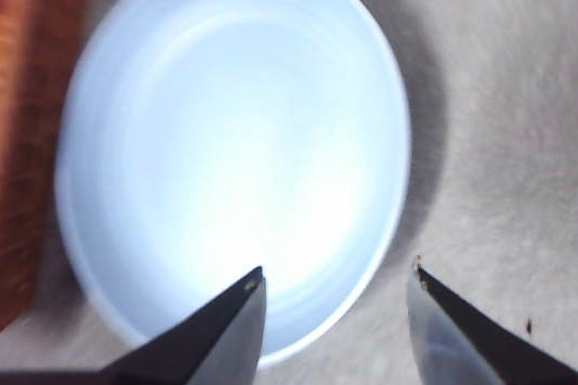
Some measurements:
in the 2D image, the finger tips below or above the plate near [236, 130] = below
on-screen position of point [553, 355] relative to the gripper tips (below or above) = below
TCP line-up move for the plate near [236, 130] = 5.5 cm to the left, 0.4 cm up
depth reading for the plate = 26.1 cm
